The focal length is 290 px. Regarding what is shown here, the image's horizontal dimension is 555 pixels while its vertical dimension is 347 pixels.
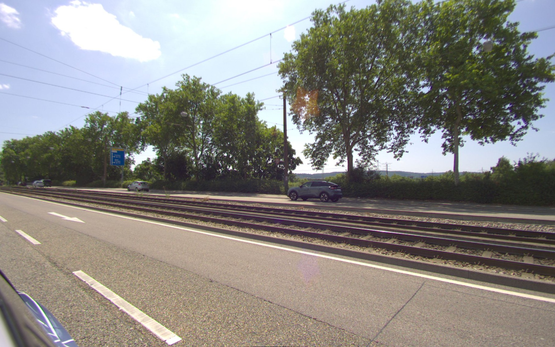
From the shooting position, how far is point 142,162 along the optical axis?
76.4 metres

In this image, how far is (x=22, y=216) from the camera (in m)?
12.4

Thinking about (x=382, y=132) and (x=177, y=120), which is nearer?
(x=382, y=132)

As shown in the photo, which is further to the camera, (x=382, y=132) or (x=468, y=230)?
(x=382, y=132)

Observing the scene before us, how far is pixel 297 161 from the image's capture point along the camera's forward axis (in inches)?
1768

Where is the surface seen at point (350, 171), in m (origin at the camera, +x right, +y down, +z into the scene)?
(7.48, -0.06, 27.79)

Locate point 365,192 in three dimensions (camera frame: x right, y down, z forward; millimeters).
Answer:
(8218, 1722, 25607)

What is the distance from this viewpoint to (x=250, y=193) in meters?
34.9

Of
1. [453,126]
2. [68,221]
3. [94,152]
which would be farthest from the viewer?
[94,152]

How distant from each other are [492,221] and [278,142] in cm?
2929

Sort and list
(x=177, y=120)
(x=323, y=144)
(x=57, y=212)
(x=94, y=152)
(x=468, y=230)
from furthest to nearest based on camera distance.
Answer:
(x=94, y=152) → (x=177, y=120) → (x=323, y=144) → (x=57, y=212) → (x=468, y=230)

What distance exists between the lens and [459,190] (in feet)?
70.5

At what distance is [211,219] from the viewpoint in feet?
34.5

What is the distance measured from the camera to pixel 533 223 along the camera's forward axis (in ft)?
30.0

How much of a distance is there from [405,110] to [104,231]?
922 inches

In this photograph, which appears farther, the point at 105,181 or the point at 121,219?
the point at 105,181

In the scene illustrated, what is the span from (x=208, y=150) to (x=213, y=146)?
22.0ft

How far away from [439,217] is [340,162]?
806 inches

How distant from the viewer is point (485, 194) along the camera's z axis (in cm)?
2024

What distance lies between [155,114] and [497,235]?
1997 inches

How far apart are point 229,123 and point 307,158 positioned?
441 inches

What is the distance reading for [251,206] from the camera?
17.0m

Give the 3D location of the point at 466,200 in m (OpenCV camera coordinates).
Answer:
(14.10, 1.99, 21.05)
